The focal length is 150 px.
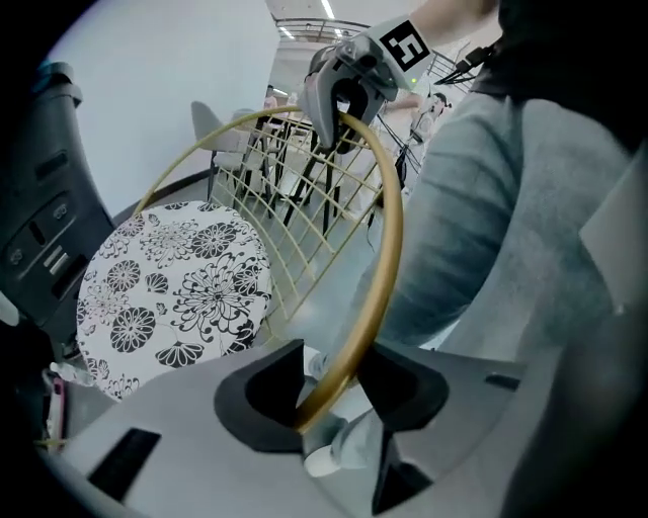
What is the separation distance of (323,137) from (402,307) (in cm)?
29.2

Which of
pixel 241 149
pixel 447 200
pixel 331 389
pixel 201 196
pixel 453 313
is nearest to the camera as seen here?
pixel 331 389

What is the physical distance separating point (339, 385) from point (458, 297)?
212mm

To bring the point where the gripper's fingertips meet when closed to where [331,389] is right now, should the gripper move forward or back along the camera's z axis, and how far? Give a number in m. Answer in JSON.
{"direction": "back", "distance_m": 0.023}

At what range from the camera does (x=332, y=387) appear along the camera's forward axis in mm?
87

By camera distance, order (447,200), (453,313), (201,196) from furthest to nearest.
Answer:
(201,196), (453,313), (447,200)

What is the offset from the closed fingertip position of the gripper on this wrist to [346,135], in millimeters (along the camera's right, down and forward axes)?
(19, -218, 55)

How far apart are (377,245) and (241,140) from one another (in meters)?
1.348

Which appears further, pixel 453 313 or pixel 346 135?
pixel 453 313

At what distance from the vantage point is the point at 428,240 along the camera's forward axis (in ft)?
0.630

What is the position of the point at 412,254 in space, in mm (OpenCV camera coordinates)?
(133, -10, 217)

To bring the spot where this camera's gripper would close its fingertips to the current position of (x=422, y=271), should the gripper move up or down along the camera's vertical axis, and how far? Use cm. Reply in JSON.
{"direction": "up", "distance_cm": 3.7}

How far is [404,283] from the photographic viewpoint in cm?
23.8

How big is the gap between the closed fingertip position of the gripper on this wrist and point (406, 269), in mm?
176

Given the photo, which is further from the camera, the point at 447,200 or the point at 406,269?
the point at 406,269

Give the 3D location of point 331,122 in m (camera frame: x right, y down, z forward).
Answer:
(0.007, -0.171, 0.150)

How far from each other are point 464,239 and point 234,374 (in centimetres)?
25.1

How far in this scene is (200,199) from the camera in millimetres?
1121

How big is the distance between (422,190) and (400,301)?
0.614 feet

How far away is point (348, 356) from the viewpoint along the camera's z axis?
93mm

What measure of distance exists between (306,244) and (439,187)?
1.104 meters

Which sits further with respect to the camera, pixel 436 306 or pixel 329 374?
pixel 436 306

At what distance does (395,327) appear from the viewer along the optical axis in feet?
0.914

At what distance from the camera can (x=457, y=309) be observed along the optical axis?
19.5 cm

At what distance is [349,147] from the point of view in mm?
176

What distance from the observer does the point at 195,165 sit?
3.917ft

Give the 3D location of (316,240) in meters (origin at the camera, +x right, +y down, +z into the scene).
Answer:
(-0.079, -0.175, 1.273)
